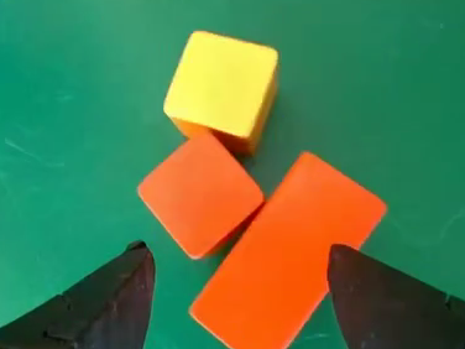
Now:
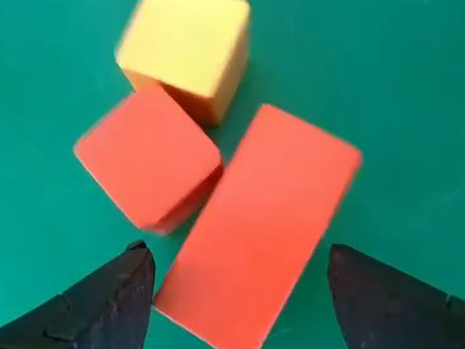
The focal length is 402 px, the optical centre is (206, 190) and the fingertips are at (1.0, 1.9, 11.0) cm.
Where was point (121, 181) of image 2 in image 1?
[177, 218]
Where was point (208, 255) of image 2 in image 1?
[241, 273]
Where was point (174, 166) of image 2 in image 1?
[221, 202]
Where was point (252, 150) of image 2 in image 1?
[291, 193]
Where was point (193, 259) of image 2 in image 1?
[227, 276]
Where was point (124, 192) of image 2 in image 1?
[179, 227]
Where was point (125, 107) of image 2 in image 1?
[180, 154]
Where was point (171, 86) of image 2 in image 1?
[215, 129]
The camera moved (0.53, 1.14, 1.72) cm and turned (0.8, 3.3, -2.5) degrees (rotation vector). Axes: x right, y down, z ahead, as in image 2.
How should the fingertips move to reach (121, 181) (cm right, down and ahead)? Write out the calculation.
Match in image 1: (177, 218)
Lens distortion: small
Without the rotation = (177, 218) rotated by (-0.8, -3.3, 2.5) degrees = (152, 222)
Disparity in y = 222 − 181 = 41 px
Pixels from centre = 222 − 190 = 32 px
Depth = (focal length × move down − pixels from centre × move ahead) ÷ disparity = (402 × 1.14 − 32 × 1.72) ÷ 41 = (458.28 − 55.04) ÷ 41 = 403.24 ÷ 41 = 9.8 cm
Right of the camera = (x − centre x) × depth ÷ focal length = (121 − 206) × 9.8 ÷ 402 = -2.1 cm
Down from the camera = (y − centre y) × depth ÷ focal length = (181 − 190) × 9.8 ÷ 402 = -0.2 cm
From the fingertips = (right, down, depth) − fingertips = (-2.1, -0.2, 9.8) − (1.0, 1.9, 11.0) = (-3.1, -2.1, -1.2) cm
Between the fingers? no
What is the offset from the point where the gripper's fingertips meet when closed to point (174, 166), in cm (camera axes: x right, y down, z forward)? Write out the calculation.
Match in image 1: (221, 202)
Lens distortion: small
Without the rotation = (221, 202) rotated by (-0.8, -3.3, 2.5) degrees = (197, 208)
Disparity in y = 208 − 166 = 42 px
Pixels from centre = 208 − 190 = 18 px
Depth = (focal length × move down − pixels from centre × move ahead) ÷ disparity = (402 × 1.14 − 18 × 1.72) ÷ 42 = (458.28 − 30.96) ÷ 42 = 427.32 ÷ 42 = 10.2 cm
Right of the camera = (x − centre x) × depth ÷ focal length = (174 − 206) × 10.2 ÷ 402 = -0.8 cm
Down from the camera = (y − centre y) × depth ÷ focal length = (166 − 190) × 10.2 ÷ 402 = -0.6 cm
From the fingertips = (right, down, depth) − fingertips = (-0.8, -0.6, 10.2) − (1.0, 1.9, 11.0) = (-1.8, -2.5, -0.8) cm
Between the fingers? no
